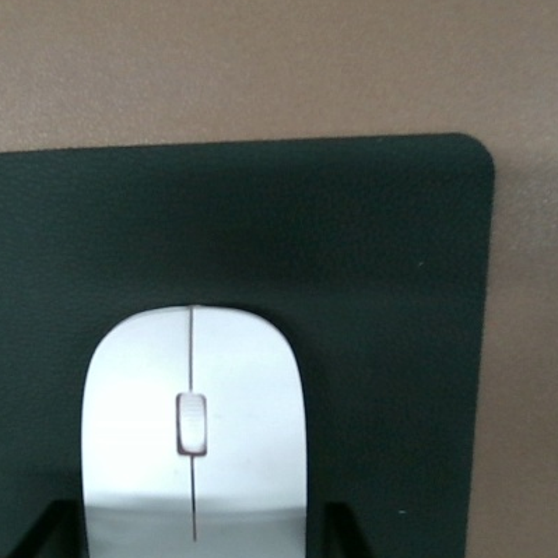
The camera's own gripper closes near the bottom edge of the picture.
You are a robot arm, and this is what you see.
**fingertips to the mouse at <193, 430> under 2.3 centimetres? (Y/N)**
N

